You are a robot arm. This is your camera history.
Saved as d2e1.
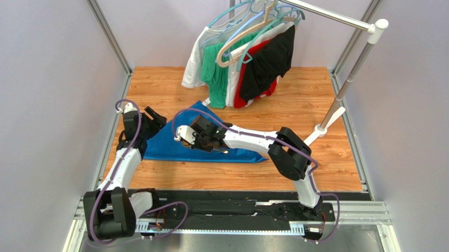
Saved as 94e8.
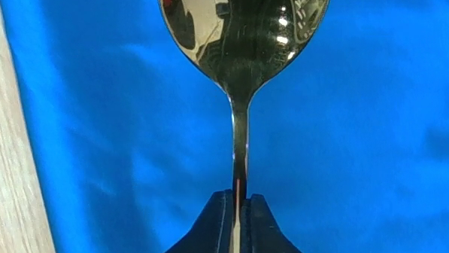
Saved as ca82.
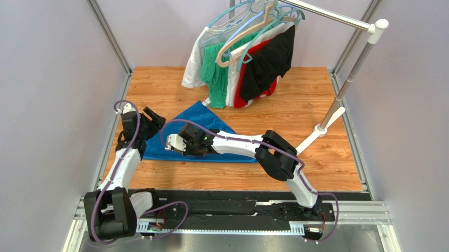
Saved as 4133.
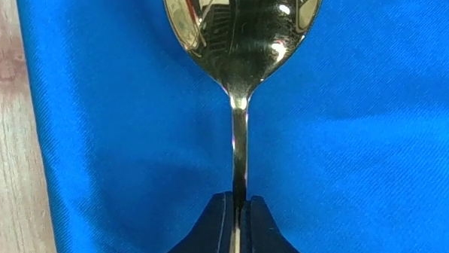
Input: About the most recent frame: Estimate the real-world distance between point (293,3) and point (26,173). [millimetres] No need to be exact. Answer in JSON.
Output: {"value_mm": 89}
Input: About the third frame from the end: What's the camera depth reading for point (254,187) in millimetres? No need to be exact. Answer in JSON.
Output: {"value_mm": 184}
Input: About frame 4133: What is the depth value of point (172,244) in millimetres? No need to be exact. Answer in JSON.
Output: {"value_mm": 158}
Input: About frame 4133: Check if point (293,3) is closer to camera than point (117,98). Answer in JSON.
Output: {"value": true}
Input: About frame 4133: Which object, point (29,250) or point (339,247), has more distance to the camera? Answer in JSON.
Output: {"value": "point (339,247)"}
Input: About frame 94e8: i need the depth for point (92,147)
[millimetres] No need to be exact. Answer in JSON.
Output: {"value_mm": 170}
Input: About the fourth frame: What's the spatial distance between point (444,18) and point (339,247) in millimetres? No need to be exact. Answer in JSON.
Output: {"value_mm": 87}
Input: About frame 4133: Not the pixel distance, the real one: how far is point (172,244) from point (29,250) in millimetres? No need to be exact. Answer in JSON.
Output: {"value_mm": 44}
